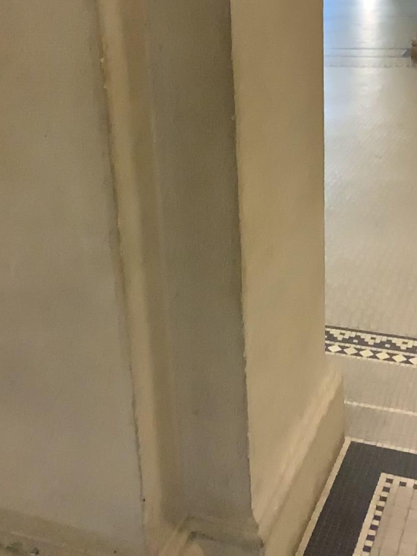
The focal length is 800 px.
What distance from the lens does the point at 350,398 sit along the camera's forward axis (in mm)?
2783

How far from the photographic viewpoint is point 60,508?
6.23ft

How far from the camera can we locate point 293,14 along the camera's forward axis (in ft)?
6.03

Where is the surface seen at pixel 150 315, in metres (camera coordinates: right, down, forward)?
(-0.12, 0.08, 1.71)

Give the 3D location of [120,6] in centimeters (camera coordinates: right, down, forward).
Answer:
(-17, -51, 149)

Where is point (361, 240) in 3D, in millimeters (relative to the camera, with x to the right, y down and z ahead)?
(767, -186, 4004)

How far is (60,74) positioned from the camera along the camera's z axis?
1.44 m

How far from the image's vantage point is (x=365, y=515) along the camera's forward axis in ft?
7.40

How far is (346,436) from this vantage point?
259 centimetres

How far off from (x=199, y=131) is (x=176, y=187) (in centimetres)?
13

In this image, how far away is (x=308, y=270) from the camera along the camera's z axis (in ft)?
7.09

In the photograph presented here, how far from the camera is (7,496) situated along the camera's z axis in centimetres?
196

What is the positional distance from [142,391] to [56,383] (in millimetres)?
188

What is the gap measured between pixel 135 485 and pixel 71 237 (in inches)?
22.6

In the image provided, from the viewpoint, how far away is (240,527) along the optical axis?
1.92 metres
